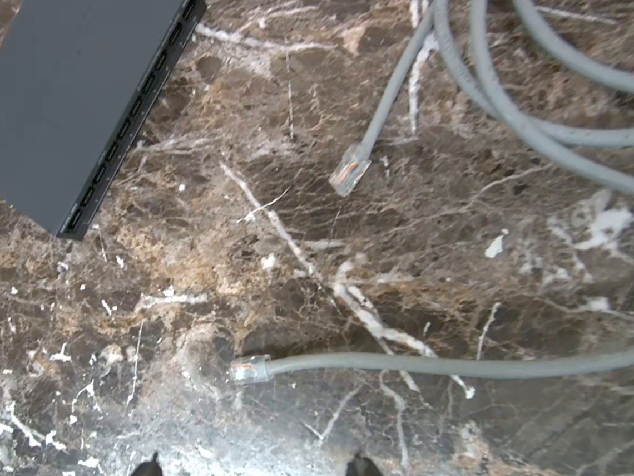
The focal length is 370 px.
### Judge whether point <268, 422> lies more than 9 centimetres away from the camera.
Yes.

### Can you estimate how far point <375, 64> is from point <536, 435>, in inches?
7.5 inches.

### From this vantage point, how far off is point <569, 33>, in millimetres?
214 millimetres.

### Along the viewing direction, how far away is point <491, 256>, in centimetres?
19.9 centimetres.

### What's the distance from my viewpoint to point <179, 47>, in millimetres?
226 millimetres.

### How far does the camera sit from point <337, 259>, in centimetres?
20.4 centimetres.

